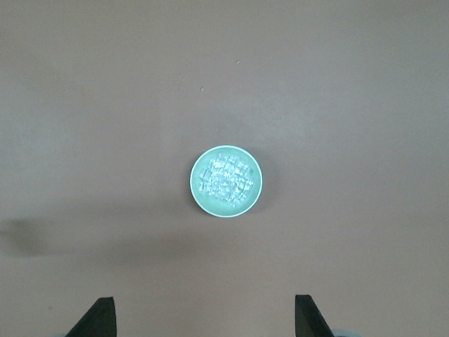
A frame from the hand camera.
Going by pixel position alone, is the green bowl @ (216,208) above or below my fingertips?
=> above
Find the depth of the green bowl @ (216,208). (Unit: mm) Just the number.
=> 599
